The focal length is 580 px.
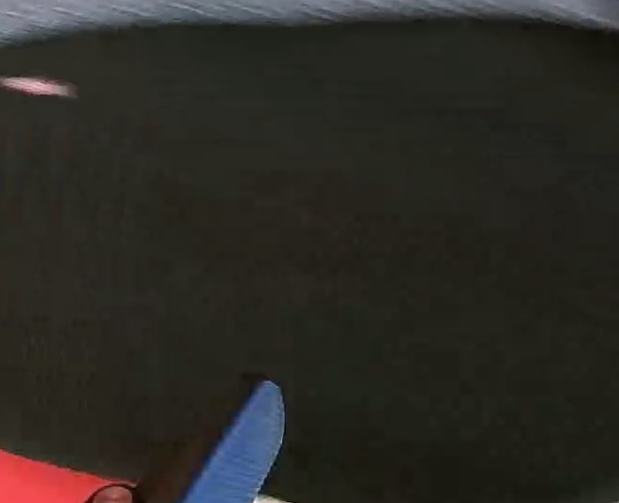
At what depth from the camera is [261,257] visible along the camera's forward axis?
0.208 metres

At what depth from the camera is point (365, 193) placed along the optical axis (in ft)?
0.676

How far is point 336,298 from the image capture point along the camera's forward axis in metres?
0.200

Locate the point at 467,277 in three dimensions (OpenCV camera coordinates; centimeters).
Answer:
(5.3, 0.9, 19.3)

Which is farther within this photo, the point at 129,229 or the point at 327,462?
the point at 129,229

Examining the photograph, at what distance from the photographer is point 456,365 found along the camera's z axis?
18.5 cm

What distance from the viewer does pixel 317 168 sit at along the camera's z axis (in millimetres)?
211

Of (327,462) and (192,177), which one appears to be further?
(192,177)

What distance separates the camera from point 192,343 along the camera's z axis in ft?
0.669

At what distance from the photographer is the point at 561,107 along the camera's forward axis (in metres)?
0.199

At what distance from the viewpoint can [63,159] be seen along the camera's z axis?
0.230m

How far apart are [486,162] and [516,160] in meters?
0.011

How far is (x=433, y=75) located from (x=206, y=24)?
10.0 cm

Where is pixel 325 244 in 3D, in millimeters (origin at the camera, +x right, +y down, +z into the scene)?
(5, -2, 205)

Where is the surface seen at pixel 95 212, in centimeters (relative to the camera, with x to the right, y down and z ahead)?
(-8.7, -1.4, 22.2)

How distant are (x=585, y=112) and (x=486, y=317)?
0.287ft

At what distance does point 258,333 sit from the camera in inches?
7.94

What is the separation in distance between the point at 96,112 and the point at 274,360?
0.129 m

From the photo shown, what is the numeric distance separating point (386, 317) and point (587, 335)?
0.225 feet

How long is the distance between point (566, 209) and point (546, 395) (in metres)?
0.067
